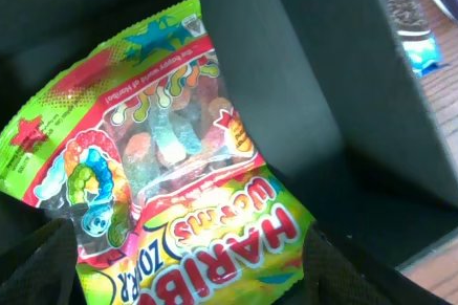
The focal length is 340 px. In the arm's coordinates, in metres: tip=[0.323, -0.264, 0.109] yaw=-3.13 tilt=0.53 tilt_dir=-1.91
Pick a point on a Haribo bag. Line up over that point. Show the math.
Haribo bag: pixel (125, 152)
Going straight down, the gripper lands at: (152, 186)
Offset right in the picture ≈ -0.015 m
Offset up in the picture ≈ 0.018 m
Picture right, in the arm's axes = (cos(yaw), sin(yaw)) = (cos(-3.13), sin(-3.13)) = (-1.000, -0.012)
Picture up, in the arm's axes = (-sin(yaw), cos(yaw)) = (0.012, -1.000)
Move = offset right · picture right + offset up · picture up = -0.015 · (-1.000, -0.012) + 0.018 · (0.012, -1.000) = (0.015, -0.018) m
Target = tip + move = (0.323, -0.264) + (0.015, -0.018) = (0.338, -0.282) m
Length of the move = √(0.015² + (-0.018)²) = 0.023 m
Already lined up (within 0.02 m)? 0.023 ≥ 0.02, so no
